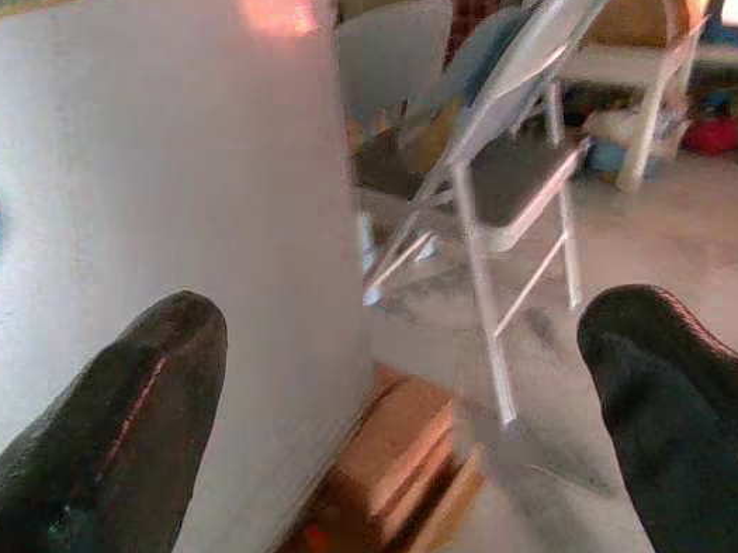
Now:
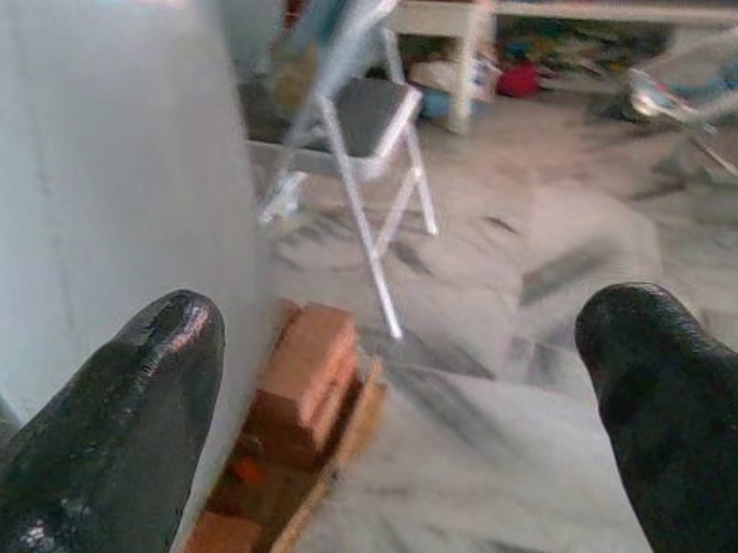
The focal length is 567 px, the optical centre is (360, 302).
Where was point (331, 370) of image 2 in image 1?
[418, 456]
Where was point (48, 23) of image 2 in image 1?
[119, 105]
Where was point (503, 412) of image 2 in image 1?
[616, 545]
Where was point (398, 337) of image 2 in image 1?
[508, 424]
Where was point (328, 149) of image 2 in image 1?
[456, 215]
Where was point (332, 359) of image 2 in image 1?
[422, 443]
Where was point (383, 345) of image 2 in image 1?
[489, 427]
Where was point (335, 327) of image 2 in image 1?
[432, 408]
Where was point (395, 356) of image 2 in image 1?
[501, 446]
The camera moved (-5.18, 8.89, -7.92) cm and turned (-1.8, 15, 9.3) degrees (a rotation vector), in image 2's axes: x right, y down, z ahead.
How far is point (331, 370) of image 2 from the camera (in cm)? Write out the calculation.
Same point in image 1: (418, 456)
Lens distortion: small
With the camera's turn undone = (418, 456) rotated by (1.8, -15, -9.3) degrees = (292, 438)
Parallax in y = 438 - 370 = 68 px
Pixels from centre = 438 - 302 = 136 px
Depth = (focal length · move down - pixels from centre · move ahead) / parallax = (567 · 8.89 - 136 · (-7.92)) / 68 = (5040.63 - (-1077.12)) / 68 = 6117.75 / 68 = 90.0 cm
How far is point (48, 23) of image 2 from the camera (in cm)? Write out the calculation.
Same point in image 1: (119, 105)
Lens distortion: small
With the camera's turn undone = (119, 105) rotated by (1.8, -15, -9.3) degrees = (-126, 111)
Parallax in x = -126 - 48 = -174 px
Pixels from centre = -126 - 360 = -486 px
Depth = (focal length · move right - pixels from centre · move ahead) / parallax = (567 · (-5.18) - (-486) · (-7.92)) / (-174) = (-2937.06 - 3849.12) / (-174) = -6786.18 / (-174) = 39.0 cm
